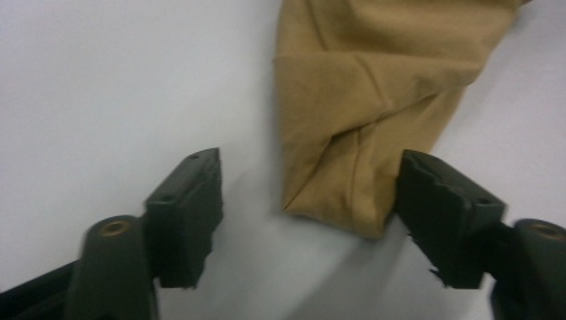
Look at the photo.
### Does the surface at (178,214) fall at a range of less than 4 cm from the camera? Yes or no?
no

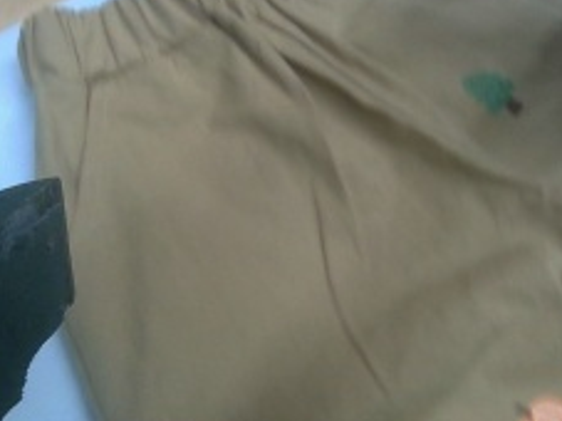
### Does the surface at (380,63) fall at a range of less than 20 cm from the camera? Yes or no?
no

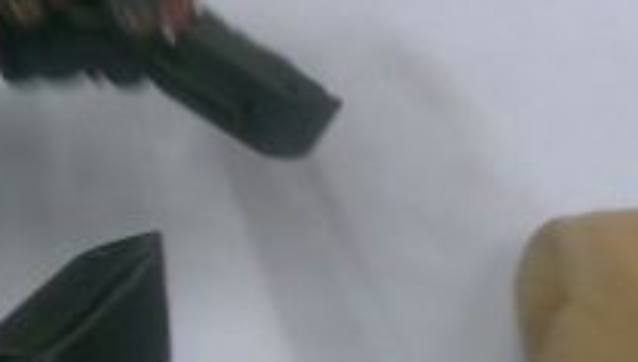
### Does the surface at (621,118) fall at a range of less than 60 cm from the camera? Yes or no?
yes

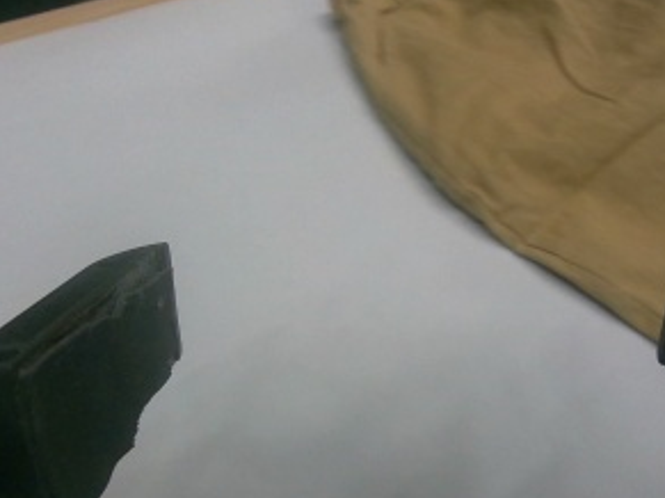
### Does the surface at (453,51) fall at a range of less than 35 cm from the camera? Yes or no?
yes

